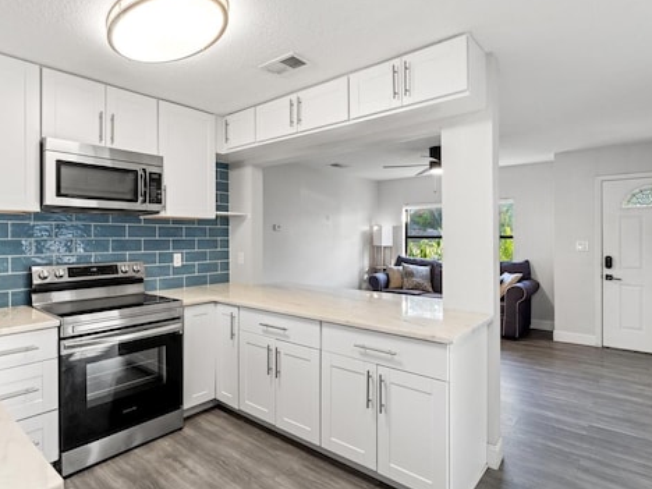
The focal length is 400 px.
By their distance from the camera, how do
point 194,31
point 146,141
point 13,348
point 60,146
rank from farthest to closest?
1. point 146,141
2. point 60,146
3. point 13,348
4. point 194,31

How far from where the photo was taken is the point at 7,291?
2.43m

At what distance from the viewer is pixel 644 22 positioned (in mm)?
2100

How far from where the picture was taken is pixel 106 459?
2.33 metres

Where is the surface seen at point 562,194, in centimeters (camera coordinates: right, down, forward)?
(302, -65, 525)

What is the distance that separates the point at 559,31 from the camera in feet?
7.08

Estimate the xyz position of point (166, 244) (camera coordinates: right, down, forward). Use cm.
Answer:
(-134, 0, 329)

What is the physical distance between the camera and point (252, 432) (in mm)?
2737

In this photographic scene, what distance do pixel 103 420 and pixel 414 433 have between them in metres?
1.78

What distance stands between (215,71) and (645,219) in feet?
16.4

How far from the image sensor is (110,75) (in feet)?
8.34

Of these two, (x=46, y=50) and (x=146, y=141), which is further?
(x=146, y=141)

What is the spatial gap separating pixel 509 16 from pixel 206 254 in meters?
2.85

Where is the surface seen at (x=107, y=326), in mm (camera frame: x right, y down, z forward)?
(-1291, 485, 2306)

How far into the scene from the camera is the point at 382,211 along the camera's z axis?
7797 millimetres

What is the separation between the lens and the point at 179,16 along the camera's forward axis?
159cm

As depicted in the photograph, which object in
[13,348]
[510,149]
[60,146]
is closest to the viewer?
[13,348]

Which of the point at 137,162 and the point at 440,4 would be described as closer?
the point at 440,4

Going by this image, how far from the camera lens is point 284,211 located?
566 centimetres

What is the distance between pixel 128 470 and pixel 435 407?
5.79ft

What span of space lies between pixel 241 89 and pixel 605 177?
452 cm

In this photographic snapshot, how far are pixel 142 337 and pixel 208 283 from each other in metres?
1.20

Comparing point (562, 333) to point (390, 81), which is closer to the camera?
point (390, 81)
